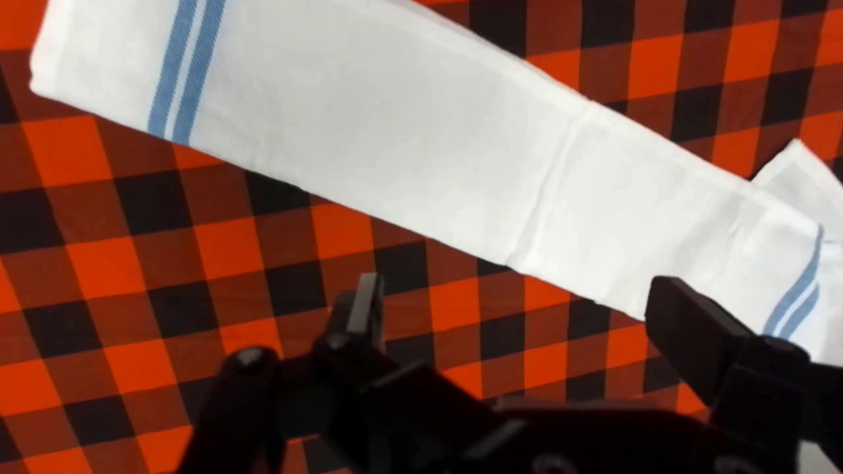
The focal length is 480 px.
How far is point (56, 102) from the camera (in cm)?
29.3
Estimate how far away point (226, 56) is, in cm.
29.8
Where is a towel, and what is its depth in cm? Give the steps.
Pixel: (344, 94)
Endpoints: (416, 232), (487, 43)
Size in pixels = sqrt((487 - 416)^2 + (232 - 43)^2) = 202 px
Actual size ≈ 14.0 cm
Distance from the camera = focal length * actual size / size in pixels = 480 * 14.0 / 202 = 33.3 cm
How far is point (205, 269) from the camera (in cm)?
34.4
